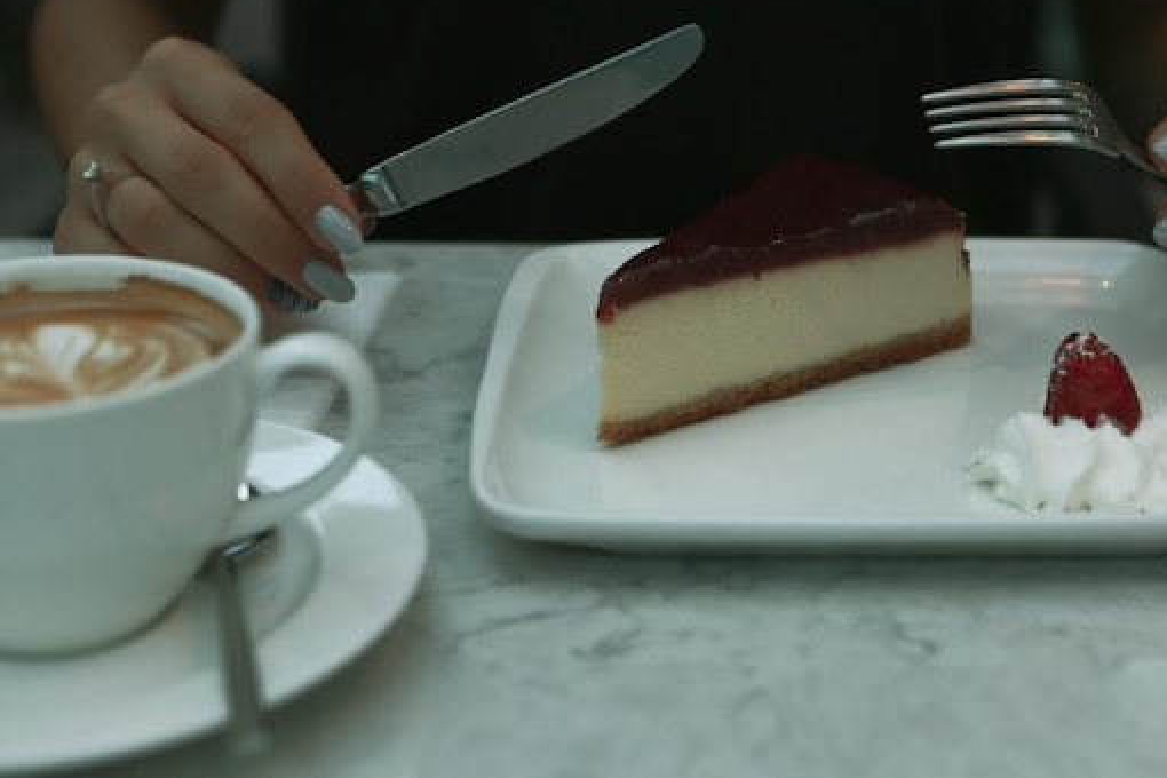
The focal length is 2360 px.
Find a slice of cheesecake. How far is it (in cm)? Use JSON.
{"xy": [781, 298], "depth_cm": 67.6}
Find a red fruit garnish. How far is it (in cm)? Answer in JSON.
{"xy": [1092, 385], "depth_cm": 60.9}
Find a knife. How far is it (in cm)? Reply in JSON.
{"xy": [522, 129], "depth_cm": 64.3}
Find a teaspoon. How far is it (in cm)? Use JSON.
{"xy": [239, 644], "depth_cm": 48.8}
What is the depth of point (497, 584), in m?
0.550
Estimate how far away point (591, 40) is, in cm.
79.8
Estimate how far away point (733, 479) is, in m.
0.602
